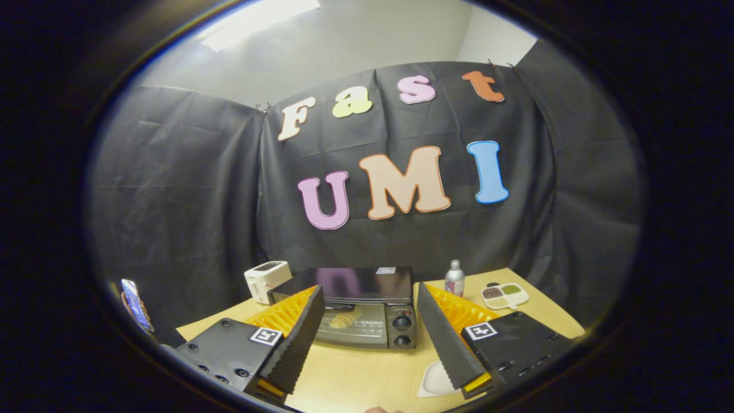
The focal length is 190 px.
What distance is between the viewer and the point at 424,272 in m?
0.761

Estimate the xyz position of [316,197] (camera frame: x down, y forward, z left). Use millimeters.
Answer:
(-93, 886, 268)

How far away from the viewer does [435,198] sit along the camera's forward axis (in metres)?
0.725

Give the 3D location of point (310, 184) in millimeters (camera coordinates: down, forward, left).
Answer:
(-167, 893, 306)

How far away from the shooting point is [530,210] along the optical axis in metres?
0.608

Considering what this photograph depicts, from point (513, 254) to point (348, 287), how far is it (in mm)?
728

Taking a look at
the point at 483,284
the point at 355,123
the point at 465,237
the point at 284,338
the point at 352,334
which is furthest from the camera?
the point at 355,123

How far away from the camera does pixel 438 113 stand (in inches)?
27.37

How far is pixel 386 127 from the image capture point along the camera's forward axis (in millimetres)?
768

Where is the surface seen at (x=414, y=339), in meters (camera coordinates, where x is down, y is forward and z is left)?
(0.287, 0.287, -0.085)

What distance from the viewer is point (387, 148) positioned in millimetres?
768

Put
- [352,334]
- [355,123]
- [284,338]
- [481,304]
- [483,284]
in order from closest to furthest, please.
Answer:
[284,338] → [352,334] → [481,304] → [483,284] → [355,123]

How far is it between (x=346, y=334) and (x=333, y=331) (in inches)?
1.34

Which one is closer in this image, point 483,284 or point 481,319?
point 481,319

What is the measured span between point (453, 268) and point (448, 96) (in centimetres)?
85.5

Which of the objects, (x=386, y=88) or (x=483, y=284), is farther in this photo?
(x=386, y=88)

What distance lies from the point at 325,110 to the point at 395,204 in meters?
0.715

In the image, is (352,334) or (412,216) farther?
(412,216)

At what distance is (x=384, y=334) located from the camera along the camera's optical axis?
0.309m

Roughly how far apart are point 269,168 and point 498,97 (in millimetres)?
1357

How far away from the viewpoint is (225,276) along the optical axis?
2.265ft

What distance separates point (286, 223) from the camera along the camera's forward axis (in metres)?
0.955

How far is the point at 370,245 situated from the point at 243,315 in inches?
25.60
